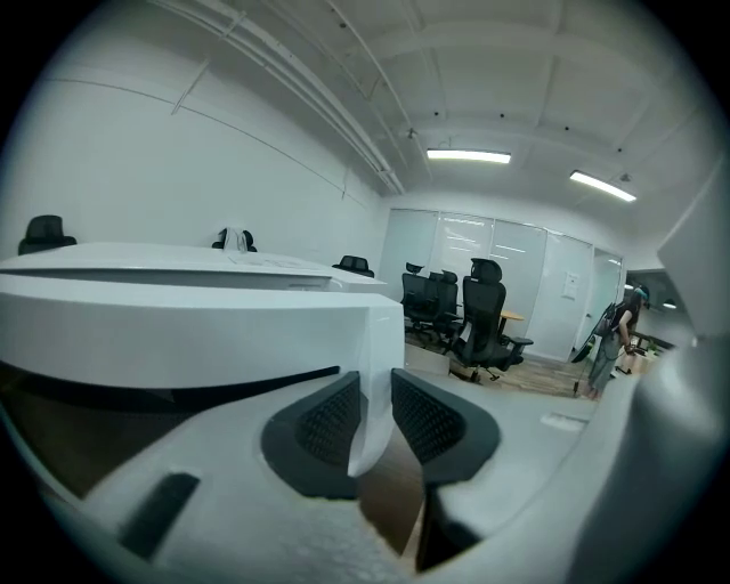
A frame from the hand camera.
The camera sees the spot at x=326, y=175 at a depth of 2.22 metres.
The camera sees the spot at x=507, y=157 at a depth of 1.57 metres.
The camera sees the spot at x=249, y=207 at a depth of 1.46 metres.
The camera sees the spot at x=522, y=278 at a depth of 2.51 metres.
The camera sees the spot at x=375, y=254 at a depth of 3.77 metres.
